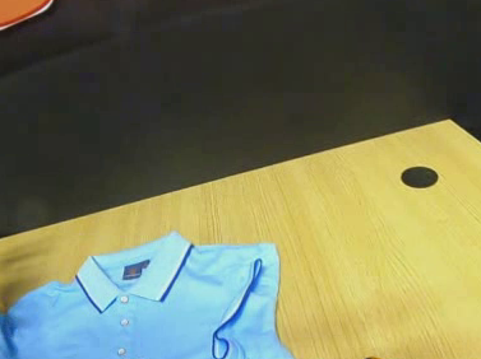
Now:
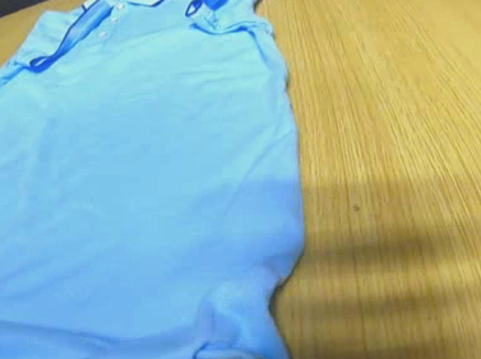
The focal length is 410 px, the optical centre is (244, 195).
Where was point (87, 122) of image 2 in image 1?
out of view
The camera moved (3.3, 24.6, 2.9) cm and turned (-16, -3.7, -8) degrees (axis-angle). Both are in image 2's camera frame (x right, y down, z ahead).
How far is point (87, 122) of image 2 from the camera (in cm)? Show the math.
In image 1: out of view, so can't triangulate
Depth by eye ≈ 28.8 cm
